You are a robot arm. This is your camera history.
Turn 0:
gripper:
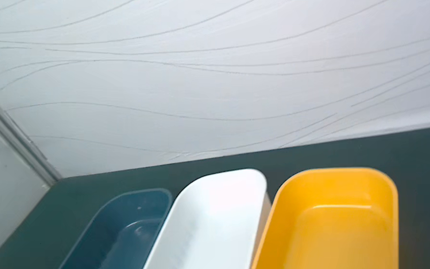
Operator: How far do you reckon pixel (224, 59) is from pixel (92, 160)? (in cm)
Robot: 48.5
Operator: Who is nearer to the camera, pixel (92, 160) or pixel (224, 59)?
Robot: pixel (224, 59)
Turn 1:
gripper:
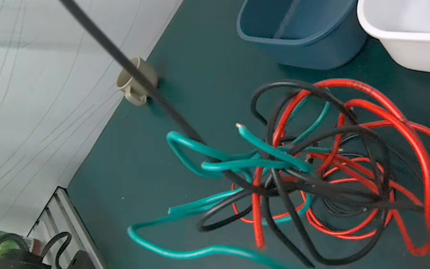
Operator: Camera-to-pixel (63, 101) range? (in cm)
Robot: 69.6
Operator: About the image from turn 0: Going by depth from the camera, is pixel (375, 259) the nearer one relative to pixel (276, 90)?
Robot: Yes
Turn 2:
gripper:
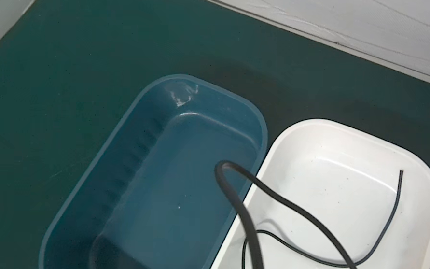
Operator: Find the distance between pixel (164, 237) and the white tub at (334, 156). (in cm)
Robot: 20.9
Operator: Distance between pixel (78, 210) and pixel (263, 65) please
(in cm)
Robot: 27.7
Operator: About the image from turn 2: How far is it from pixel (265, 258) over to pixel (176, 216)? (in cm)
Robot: 11.3
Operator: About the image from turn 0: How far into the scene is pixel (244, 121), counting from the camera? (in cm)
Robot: 66.6
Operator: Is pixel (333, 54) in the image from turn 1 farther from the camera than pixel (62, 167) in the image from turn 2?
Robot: No
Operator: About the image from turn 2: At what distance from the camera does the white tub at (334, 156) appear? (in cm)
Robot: 34.6
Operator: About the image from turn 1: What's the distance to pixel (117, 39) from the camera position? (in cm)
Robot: 72.0
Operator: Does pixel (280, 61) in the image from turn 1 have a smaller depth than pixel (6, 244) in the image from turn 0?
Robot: Yes
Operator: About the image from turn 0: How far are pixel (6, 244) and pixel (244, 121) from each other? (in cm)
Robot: 61.0
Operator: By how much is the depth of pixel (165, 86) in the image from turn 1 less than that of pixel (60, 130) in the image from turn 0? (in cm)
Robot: 25.3
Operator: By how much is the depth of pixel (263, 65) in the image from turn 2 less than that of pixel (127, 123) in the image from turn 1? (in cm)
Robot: 20.6
